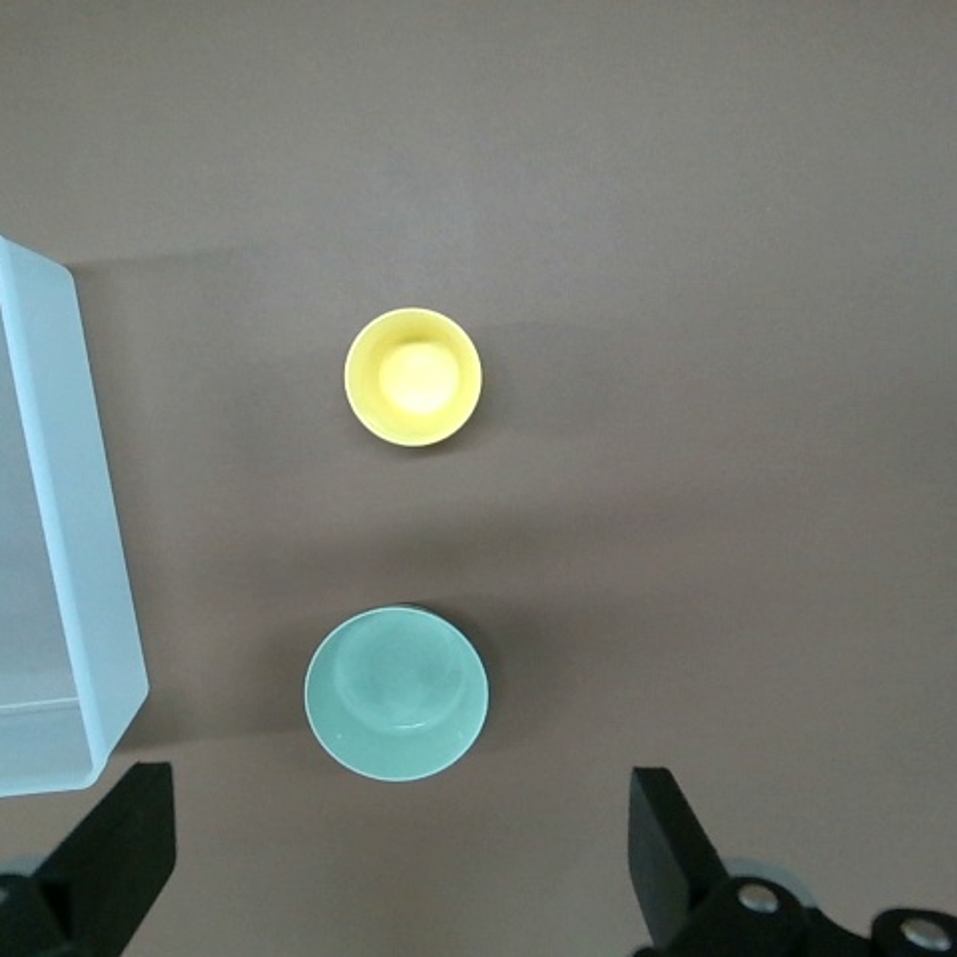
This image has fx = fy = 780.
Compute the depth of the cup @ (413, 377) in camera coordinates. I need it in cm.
It's roughly 50.7 cm from the lens.
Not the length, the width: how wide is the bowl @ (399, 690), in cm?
Something like 12.2 cm.
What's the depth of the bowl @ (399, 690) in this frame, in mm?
Depth: 550 mm.
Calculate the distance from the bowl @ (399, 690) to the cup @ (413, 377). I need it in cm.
approx 22.1 cm
